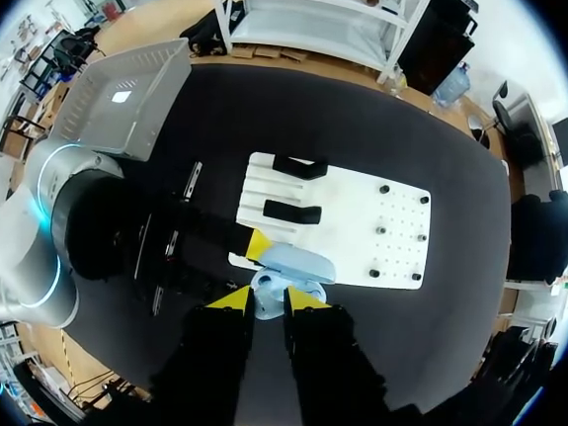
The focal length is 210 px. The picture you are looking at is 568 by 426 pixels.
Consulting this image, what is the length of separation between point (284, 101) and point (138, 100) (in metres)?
0.31

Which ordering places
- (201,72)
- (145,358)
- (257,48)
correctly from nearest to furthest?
1. (145,358)
2. (201,72)
3. (257,48)

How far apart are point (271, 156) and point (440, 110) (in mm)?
1717

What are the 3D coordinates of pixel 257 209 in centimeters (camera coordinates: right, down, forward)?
(-3.5, -0.5, 27.4)

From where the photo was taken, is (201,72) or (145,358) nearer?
(145,358)

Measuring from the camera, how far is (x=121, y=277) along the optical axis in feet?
0.83

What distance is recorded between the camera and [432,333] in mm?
259

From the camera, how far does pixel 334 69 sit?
1.17m

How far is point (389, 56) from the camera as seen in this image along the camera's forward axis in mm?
942

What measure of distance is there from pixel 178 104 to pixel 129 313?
14.65 inches

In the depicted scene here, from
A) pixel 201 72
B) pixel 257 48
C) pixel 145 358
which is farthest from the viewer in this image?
pixel 257 48

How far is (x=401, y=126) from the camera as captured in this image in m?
0.31

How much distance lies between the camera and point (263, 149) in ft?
0.95

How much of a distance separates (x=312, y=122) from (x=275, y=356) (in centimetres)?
35.5

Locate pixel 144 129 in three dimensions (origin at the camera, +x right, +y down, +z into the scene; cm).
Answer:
(-21.0, -12.7, 24.7)

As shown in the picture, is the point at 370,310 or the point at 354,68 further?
the point at 354,68

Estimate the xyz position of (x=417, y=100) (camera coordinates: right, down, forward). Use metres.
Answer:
(1.006, -0.838, 1.158)

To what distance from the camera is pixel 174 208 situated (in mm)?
140

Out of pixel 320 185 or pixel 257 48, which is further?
pixel 257 48

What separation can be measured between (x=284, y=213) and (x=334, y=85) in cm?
25.3

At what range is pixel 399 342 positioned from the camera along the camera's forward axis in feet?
0.84

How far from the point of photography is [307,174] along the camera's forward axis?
26.5 cm

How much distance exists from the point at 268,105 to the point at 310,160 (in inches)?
4.59
